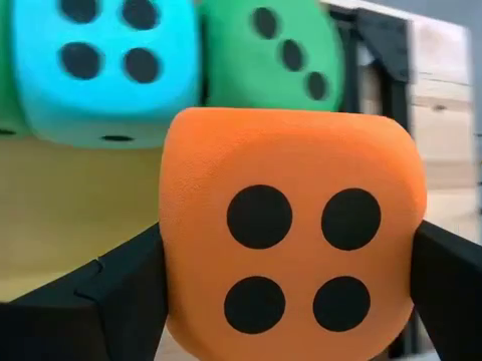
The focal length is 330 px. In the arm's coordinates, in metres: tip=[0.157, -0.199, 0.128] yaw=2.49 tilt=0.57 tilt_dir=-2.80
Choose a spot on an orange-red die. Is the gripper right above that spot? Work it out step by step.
Orange-red die: pixel (291, 202)
Going straight down, the gripper lands at: (296, 234)
Gap right in the picture ~ -0.011 m
Gap up in the picture ~ 0.010 m
Picture right, in the arm's axes = (cos(yaw), sin(yaw)) = (cos(2.49), sin(2.49)) = (-0.795, 0.606)
Picture up, in the arm's axes = (-sin(yaw), cos(yaw)) = (-0.606, -0.795)
Move = gap right * picture right + gap up * picture up = -0.011 * (-0.795, 0.606) + 0.010 * (-0.606, -0.795) = (0.003, -0.015) m
Target = tip + move = (0.157, -0.199) + (0.003, -0.015) = (0.160, -0.214) m
Length of the move = sqrt(0.003**2 + (-0.015)**2) = 0.015 m
Lined up (within 0.02 m)? 0.015 < 0.02, so yes
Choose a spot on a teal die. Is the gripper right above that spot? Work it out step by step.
Teal die: pixel (100, 64)
Going straight down, the gripper lands at: (296, 234)
Gap right in the picture ~ -0.071 m
Gap up in the picture ~ 0.073 m
Picture right, in the arm's axes = (cos(yaw), sin(yaw)) = (cos(2.49), sin(2.49)) = (-0.795, 0.606)
Picture up, in the arm's axes = (-sin(yaw), cos(yaw)) = (-0.606, -0.795)
Move = gap right * picture right + gap up * picture up = -0.071 * (-0.795, 0.606) + 0.073 * (-0.606, -0.795) = (0.012, -0.101) m
Target = tip + move = (0.157, -0.199) + (0.012, -0.101) = (0.169, -0.300) m
Length of the move = sqrt(0.012**2 + (-0.101)**2) = 0.102 m
Lined up (within 0.02 m)? 0.102 >= 0.02, so no
